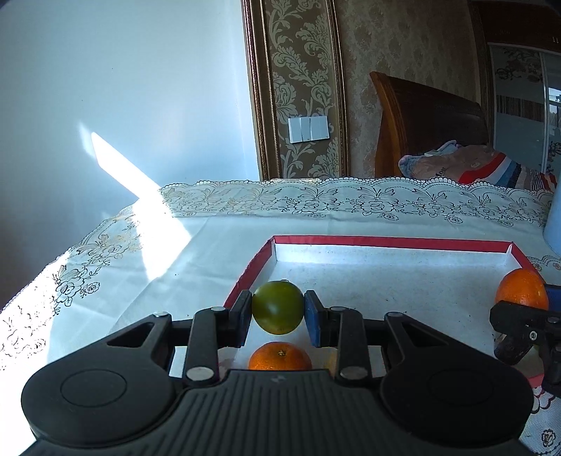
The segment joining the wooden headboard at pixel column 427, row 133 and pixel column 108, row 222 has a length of 146.9 centimetres.
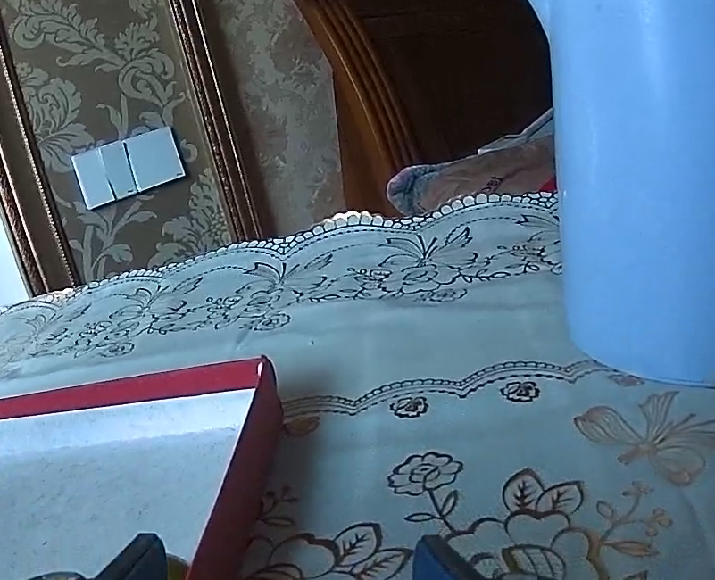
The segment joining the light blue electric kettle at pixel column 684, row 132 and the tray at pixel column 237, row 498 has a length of 23.9 centimetres.
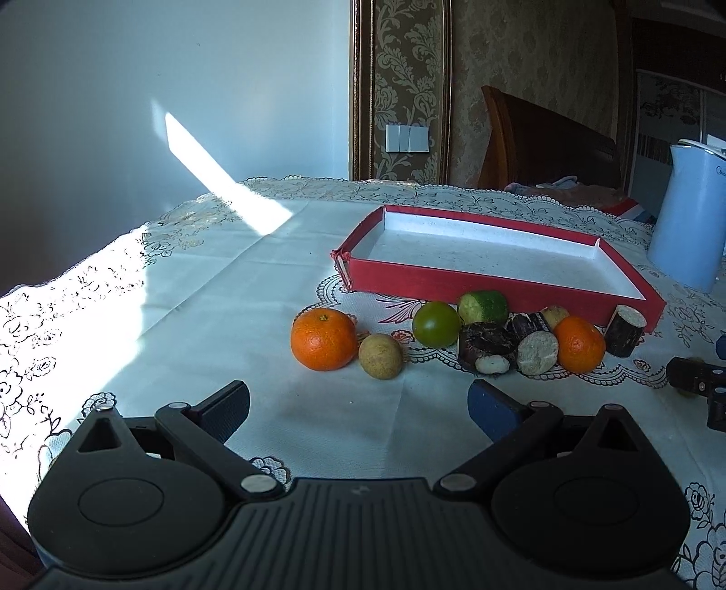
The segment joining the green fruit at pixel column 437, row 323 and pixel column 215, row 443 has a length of 17.5 centimetres.
